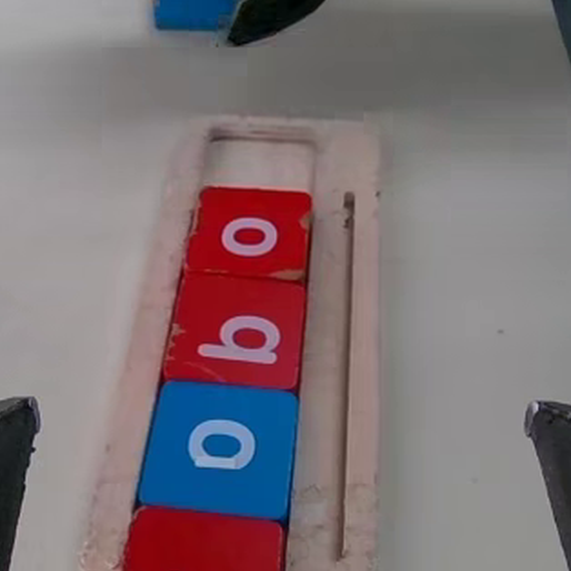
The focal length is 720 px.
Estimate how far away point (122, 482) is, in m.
0.15
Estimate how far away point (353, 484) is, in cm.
15.3
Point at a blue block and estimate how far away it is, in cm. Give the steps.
Location: (220, 453)
Opposite edges: (149, 439), (293, 458)
Span in pixels = √((293 − 149)² + (458 − 439)²) = 145 px
Actual span ≈ 3.1 cm
Depth = focal length × actual span / span in pixels = 720 × 3.1 / 145 = 15.4 cm
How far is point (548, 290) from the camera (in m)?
0.19
